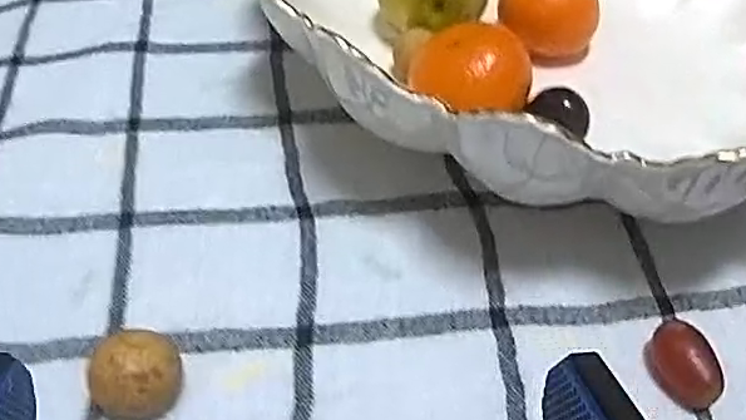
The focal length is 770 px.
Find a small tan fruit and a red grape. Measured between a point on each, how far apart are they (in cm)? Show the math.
Small tan fruit: at (136, 375), depth ≈ 20.1 cm
Red grape: at (683, 365), depth ≈ 20.3 cm
Gap in the image plane ≈ 16.0 cm
Depth gap = 20.3 - 20.1 = 0.2 cm
Straight-line distance = sqrt(gap in the image plane^2 + depth gap^2) = sqrt(16.0^2 + 0.2^2) = 16.0 cm
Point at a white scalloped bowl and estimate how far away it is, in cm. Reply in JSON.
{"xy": [737, 30], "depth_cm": 33.1}
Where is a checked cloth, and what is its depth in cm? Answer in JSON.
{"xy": [248, 206], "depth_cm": 27.6}
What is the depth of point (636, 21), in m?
0.351
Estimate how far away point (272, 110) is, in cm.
31.6
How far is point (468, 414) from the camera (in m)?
0.210
